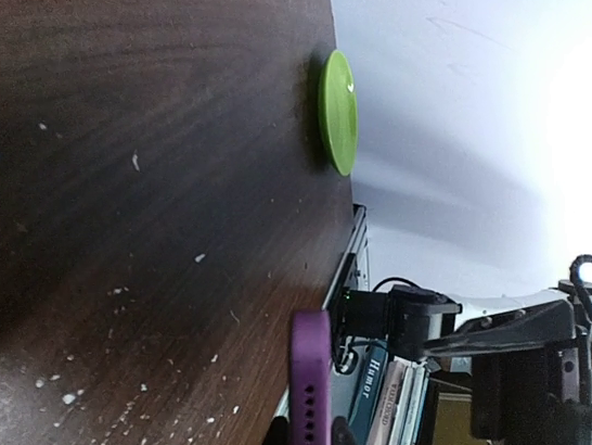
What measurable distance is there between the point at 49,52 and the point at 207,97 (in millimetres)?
103

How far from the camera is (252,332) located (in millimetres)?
255

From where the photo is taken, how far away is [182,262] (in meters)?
0.182

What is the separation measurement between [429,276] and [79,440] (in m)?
0.653

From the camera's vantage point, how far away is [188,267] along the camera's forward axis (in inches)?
7.32

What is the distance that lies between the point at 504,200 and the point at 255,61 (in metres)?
0.490

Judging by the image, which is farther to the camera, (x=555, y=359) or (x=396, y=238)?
(x=396, y=238)

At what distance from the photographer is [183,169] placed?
18.1 cm

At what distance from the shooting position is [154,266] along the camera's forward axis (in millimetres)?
162

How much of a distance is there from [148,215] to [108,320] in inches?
1.97

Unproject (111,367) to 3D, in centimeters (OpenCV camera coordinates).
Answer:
(-7.9, 6.0, 13.2)

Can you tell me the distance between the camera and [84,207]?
0.123 metres

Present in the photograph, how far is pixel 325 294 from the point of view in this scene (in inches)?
17.06

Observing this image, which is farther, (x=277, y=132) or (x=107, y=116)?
(x=277, y=132)

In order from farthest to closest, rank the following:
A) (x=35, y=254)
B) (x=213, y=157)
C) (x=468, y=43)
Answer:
(x=468, y=43)
(x=213, y=157)
(x=35, y=254)

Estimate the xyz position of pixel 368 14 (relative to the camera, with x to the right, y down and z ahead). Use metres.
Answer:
(0.104, -0.307, 0.474)

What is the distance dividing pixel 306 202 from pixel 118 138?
0.235 m

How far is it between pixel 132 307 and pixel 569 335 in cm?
20.2

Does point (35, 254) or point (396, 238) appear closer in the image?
point (35, 254)

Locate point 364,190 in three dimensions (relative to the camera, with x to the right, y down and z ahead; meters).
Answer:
(0.118, -0.055, 0.619)

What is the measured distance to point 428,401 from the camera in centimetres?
60.9

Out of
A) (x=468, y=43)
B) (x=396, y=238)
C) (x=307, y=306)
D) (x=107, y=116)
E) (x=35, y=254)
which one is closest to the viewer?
(x=35, y=254)

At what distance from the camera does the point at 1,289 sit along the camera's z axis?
0.293 ft
